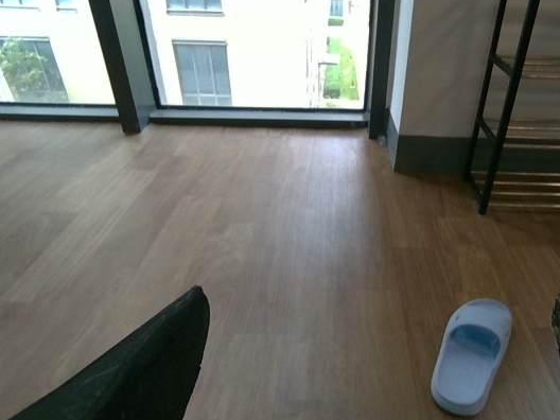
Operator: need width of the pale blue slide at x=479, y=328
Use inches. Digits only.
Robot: 3.4
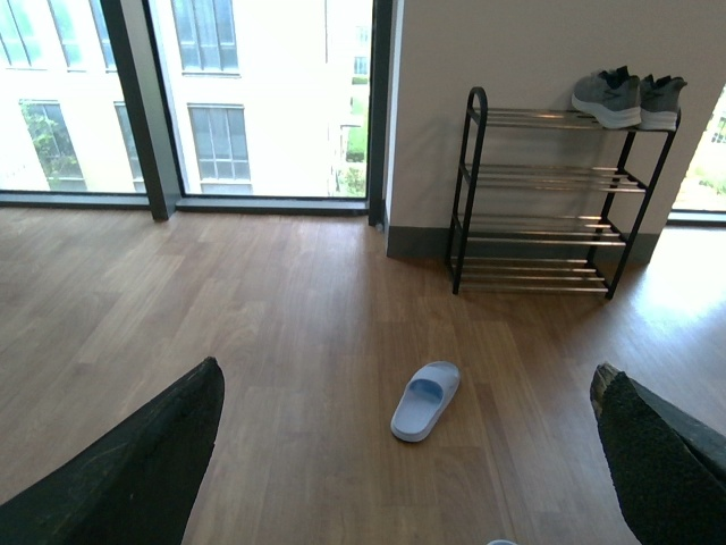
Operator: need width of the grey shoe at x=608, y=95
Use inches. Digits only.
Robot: 6.6
